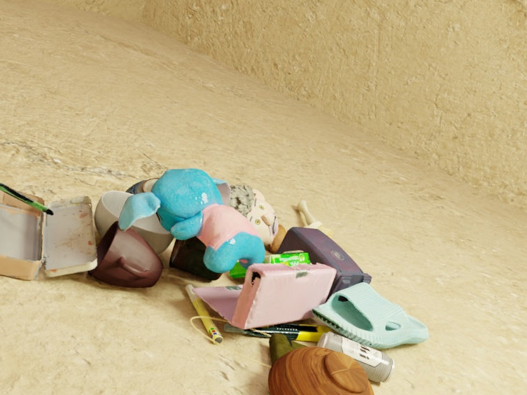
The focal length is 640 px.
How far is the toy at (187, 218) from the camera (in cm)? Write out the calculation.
Edge pixels: (129, 197), (263, 261)
Physical size across the line of sight: about 21.4 cm
Size in pixels = sqrt((263 - 129)^2 + (261 - 197)^2) = 148 px
Distance from the camera = focal length * physical size / size in pixels = 640 * 21.4 / 148 = 92.5 cm
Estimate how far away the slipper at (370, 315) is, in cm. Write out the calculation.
Edge pixels: (313, 309), (428, 337)
Physical size across the line of sight: about 19.2 cm
Size in pixels = sqrt((428 - 313)^2 + (337 - 309)^2) = 118 px
Distance from the camera = focal length * physical size / size in pixels = 640 * 19.2 / 118 = 104.1 cm
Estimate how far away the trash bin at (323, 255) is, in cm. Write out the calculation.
Edge pixels: (287, 231), (353, 285)
Physical size across the line of sight: about 15.1 cm
Size in pixels = sqrt((353 - 287)^2 + (285 - 231)^2) = 85 px
Distance from the camera = focal length * physical size / size in pixels = 640 * 15.1 / 85 = 113.7 cm
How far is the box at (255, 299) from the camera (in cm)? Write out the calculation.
Edge pixels: (196, 296), (335, 272)
Physical size across the line of sight: about 21.4 cm
Size in pixels = sqrt((335 - 196)^2 + (296 - 272)^2) = 141 px
Distance from the camera = focal length * physical size / size in pixels = 640 * 21.4 / 141 = 97.1 cm
